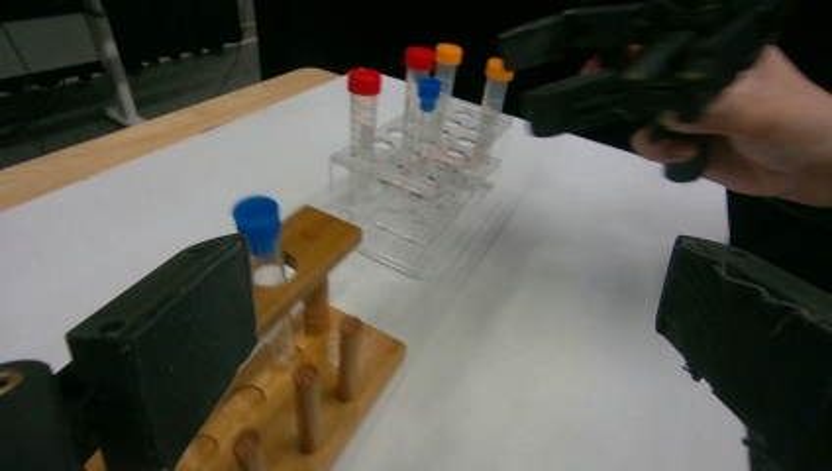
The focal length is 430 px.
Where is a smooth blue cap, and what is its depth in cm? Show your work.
Pixel: (256, 210)
Endpoints: (256, 195), (256, 254)
Span in pixels = 254 - 195 = 59 px
Actual span: about 2.2 cm
Distance = focal length * actual span / span in pixels = 430 * 2.2 / 59 = 16.0 cm
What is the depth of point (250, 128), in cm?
45.2
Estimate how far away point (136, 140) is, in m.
0.45
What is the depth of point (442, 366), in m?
0.25
